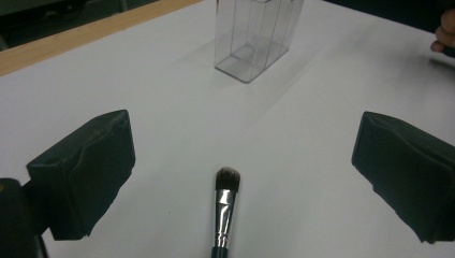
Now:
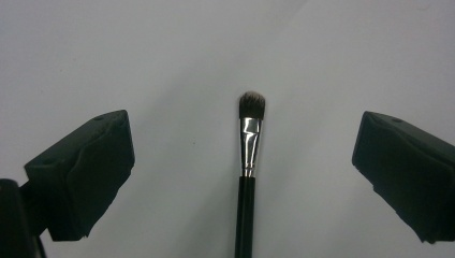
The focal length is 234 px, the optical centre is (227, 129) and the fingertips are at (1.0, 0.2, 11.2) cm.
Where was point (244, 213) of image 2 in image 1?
out of view
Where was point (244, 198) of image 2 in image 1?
out of view
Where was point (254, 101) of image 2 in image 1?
[230, 175]
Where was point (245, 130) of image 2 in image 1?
[220, 201]
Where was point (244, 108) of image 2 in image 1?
[220, 180]
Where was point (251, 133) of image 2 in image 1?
[226, 205]
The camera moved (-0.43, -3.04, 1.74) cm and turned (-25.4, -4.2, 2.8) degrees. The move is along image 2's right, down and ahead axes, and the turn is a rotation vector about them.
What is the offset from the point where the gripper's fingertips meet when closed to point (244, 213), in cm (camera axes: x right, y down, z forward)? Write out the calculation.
Same point in image 1: out of view, so can't triangulate
Depth ≈ 16.5 cm
Right of the camera = (x - centre x) · depth / focal length = (244 - 227) · 16.5 / 234 = 1.2 cm
Down from the camera = (y - centre y) · depth / focal length = (213 - 129) · 16.5 / 234 = 5.9 cm
From the fingertips = (right, down, depth) - fingertips = (1.2, 5.9, 16.5) - (1.0, 0.2, 11.2) = (0.2, 5.7, 5.3) cm
Would the fingertips close on that exact spot? no
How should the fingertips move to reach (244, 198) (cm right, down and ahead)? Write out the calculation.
Same point in image 1: out of view, so can't triangulate
Depth ≈ 16.8 cm
Right of the camera = (x - centre x) · depth / focal length = (244 - 227) · 16.8 / 234 = 1.2 cm
Down from the camera = (y - centre y) · depth / focal length = (198 - 129) · 16.8 / 234 = 5.0 cm
From the fingertips = (right, down, depth) - fingertips = (1.2, 5.0, 16.8) - (1.0, 0.2, 11.2) = (0.2, 4.8, 5.6) cm
Would the fingertips close on that exact spot? no
